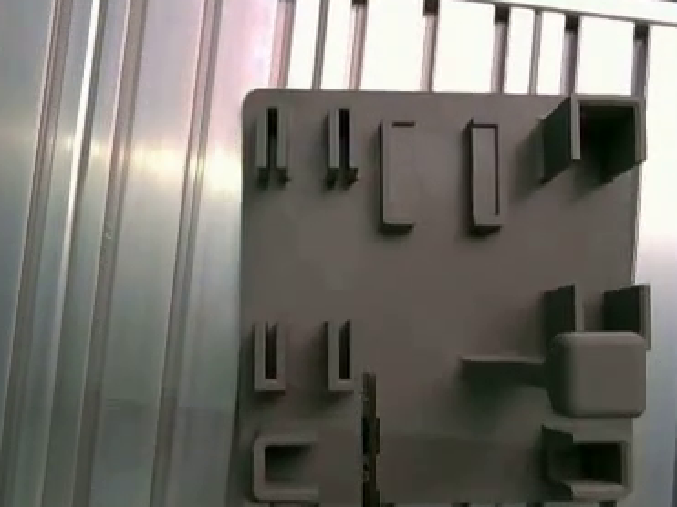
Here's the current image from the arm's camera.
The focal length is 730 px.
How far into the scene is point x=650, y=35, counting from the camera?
Point x=650, y=35 sits 417 millimeters from the camera.
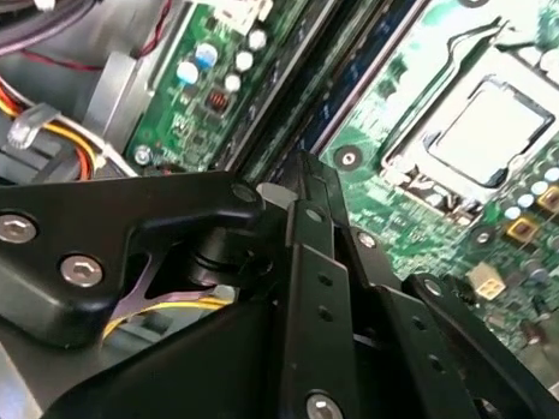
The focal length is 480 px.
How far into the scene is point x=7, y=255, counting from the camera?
Point x=7, y=255 sits 69 millimeters from the camera.
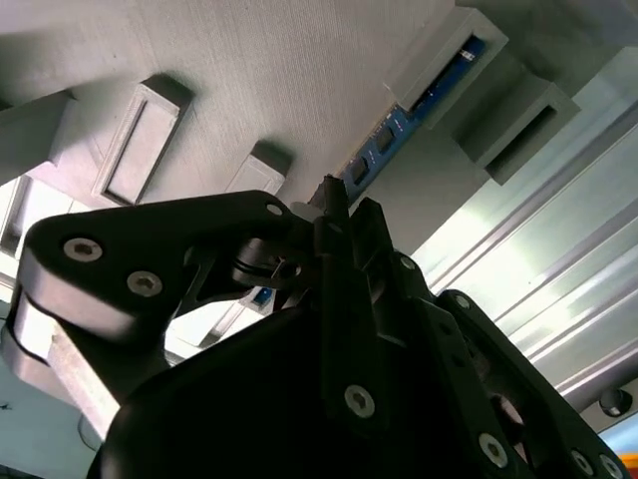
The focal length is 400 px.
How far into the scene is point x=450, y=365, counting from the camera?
Point x=450, y=365 sits 82 millimeters from the camera.
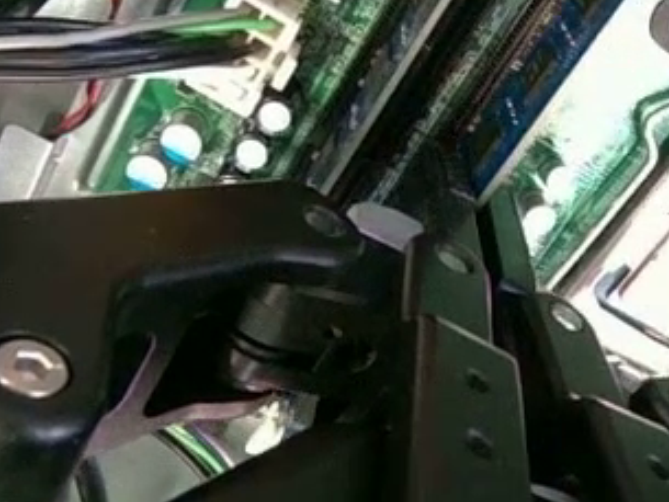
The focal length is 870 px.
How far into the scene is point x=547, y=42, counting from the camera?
Point x=547, y=42 sits 152 millimeters from the camera.
